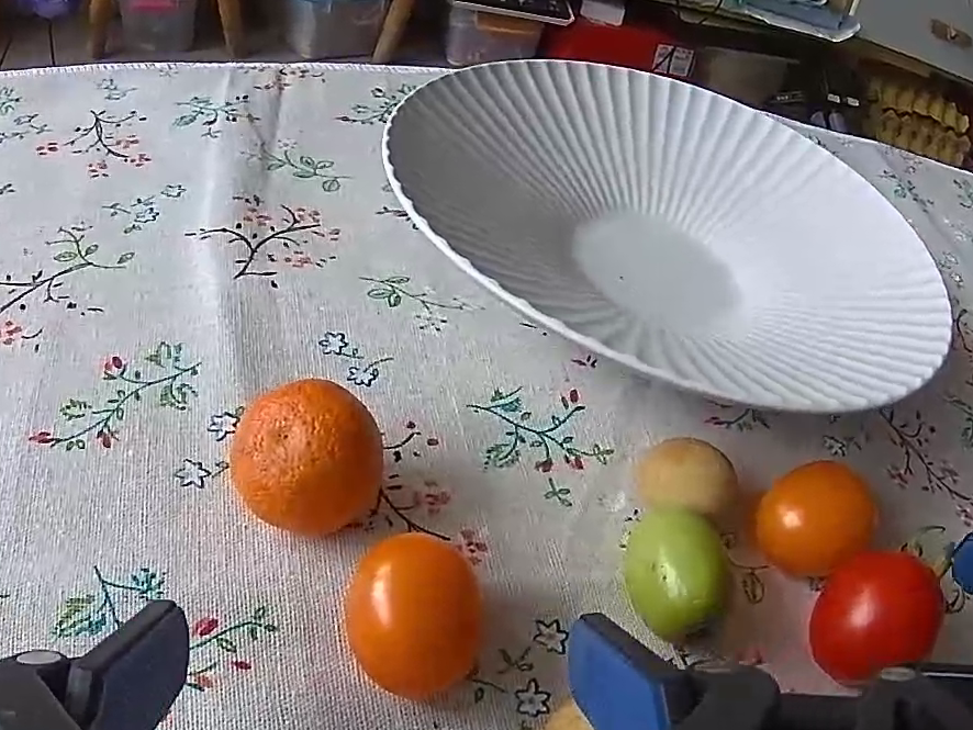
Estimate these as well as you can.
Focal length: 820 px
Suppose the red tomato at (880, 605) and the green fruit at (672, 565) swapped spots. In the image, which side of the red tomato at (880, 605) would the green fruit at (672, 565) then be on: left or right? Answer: right
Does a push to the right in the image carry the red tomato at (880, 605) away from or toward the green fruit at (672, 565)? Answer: away from
